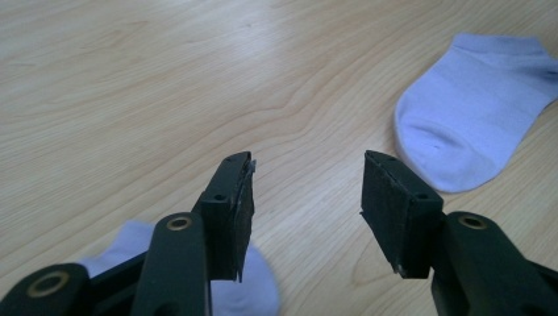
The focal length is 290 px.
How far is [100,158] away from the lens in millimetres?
189

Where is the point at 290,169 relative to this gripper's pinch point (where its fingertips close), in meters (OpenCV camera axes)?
(-0.002, 0.000, 0.073)

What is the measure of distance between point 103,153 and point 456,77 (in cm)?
27.0

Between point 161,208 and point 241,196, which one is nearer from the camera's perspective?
point 241,196

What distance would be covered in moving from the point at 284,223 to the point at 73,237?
0.122 metres

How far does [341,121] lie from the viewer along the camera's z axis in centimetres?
20.7

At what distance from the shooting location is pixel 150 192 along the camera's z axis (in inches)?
6.96

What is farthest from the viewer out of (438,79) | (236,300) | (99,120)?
(438,79)

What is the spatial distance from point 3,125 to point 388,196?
0.259 meters

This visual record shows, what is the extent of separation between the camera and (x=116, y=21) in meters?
0.263

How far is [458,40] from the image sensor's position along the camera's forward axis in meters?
0.251

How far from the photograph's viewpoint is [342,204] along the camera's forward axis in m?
0.174

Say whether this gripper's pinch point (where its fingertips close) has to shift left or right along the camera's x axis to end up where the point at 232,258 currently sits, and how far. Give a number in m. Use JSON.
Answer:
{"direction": "left", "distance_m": 0.022}

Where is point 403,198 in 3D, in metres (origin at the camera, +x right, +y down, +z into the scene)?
(0.032, 0.010, 0.074)

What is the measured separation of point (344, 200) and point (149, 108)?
0.154 meters

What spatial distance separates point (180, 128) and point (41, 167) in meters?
0.091

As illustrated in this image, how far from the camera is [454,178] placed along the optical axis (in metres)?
0.181

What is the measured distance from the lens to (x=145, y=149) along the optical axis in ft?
0.632

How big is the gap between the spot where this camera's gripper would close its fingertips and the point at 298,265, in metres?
0.066

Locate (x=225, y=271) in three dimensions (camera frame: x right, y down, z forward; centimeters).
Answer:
(-1.4, 3.1, 7.7)

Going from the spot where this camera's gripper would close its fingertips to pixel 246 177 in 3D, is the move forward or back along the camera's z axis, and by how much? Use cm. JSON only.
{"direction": "back", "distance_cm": 2.2}

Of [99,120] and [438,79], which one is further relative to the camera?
[438,79]

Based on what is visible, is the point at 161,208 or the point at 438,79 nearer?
the point at 161,208

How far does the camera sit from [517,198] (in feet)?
0.581

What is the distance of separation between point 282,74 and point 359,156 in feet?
0.303

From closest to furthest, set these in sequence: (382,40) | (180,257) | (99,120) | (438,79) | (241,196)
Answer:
(180,257)
(241,196)
(99,120)
(438,79)
(382,40)

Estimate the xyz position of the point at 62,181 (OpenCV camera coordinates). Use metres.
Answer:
(-0.138, 0.014, 0.180)
